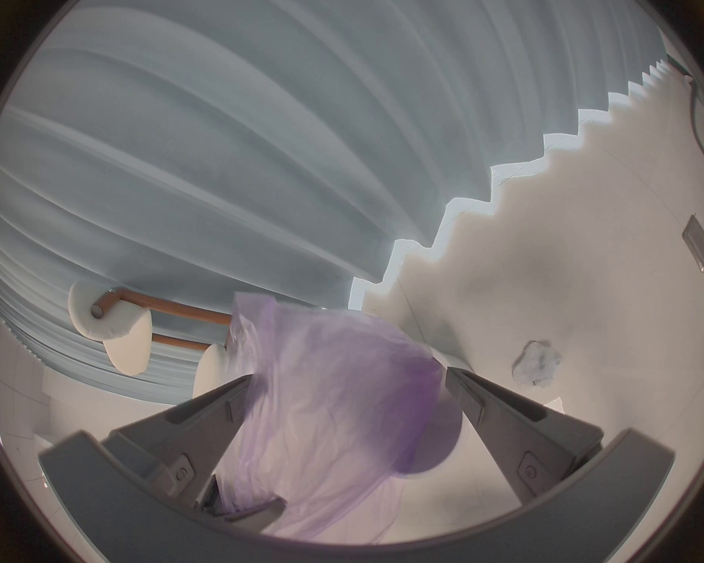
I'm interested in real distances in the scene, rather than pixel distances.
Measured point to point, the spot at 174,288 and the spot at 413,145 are 73.1 centimetres apart.
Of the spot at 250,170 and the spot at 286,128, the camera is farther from the spot at 250,170.
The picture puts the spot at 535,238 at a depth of 36.3 centimetres.
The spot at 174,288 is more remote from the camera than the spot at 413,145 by 8.9 centimetres.
